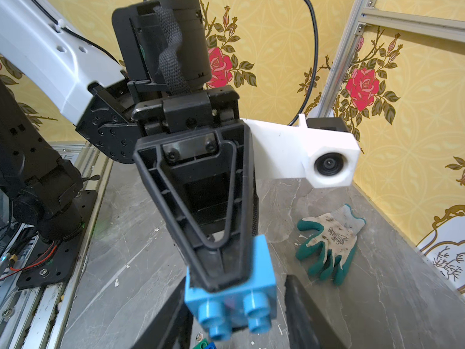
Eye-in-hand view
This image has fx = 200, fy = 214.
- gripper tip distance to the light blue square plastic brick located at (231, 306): 1.7cm.
